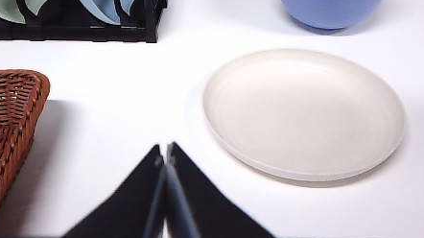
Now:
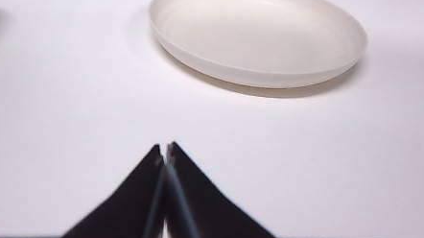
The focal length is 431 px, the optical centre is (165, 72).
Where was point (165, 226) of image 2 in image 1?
on the gripper
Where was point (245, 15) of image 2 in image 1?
[288, 86]
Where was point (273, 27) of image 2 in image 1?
[316, 98]
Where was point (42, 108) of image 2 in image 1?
hidden
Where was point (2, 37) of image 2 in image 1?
[80, 137]
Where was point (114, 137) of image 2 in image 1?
out of view
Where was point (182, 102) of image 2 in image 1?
[240, 199]
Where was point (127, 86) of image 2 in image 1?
hidden
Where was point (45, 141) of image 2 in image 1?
out of view
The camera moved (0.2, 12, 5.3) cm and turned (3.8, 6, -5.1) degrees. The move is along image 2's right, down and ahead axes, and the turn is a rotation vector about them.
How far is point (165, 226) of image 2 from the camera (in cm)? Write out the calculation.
Match in image 1: it moves with the camera, so can't triangulate
Estimated depth ≈ 12.0 cm
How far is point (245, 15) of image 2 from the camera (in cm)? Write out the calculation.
Match in image 1: (288, 86)
Lens distortion: small
With the camera's turn undone = (288, 86) rotated by (-3.8, -6, 5.1) degrees = (238, 123)
Parallax in y = 123 − 15 = 108 px
Pixels from centre = 123 − 72 = 51 px
Depth = (focal length × move down − pixels from centre × move ahead) ÷ parallax = (431 × 12 − 51 × 5.3) ÷ 108 = (5172 − 270.3) ÷ 108 = 4901.7 ÷ 108 = 45.4 cm
